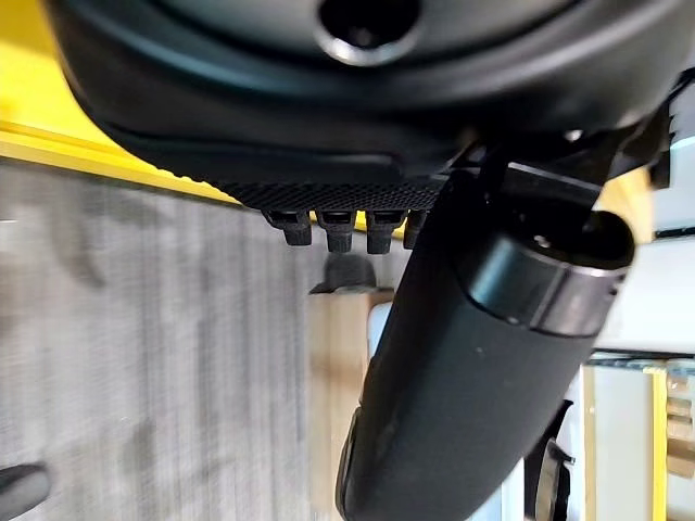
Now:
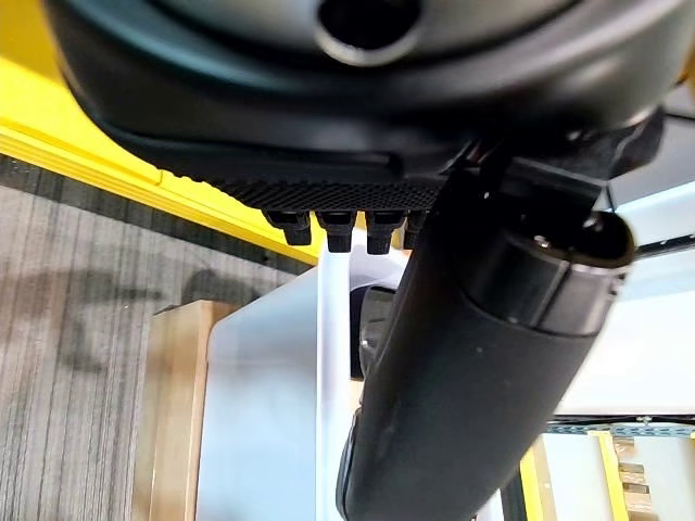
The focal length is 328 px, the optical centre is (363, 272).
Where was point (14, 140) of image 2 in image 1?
hidden
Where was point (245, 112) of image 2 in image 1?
on the gripper
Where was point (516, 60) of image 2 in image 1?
on the gripper
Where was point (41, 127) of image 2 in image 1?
hidden
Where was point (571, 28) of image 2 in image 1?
on the gripper
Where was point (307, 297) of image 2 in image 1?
hidden
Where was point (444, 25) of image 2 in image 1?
on the gripper
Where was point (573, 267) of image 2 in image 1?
on the gripper
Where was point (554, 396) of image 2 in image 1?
on the gripper
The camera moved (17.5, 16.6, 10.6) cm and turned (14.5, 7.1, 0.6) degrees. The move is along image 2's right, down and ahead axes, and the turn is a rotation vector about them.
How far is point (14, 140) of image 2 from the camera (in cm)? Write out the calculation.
In image 1: hidden, so can't triangulate
Estimated depth ≈ 37.2 cm
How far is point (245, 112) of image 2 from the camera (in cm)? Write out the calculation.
In image 1: it moves with the camera, so can't triangulate
Estimated depth ≈ 4.9 cm
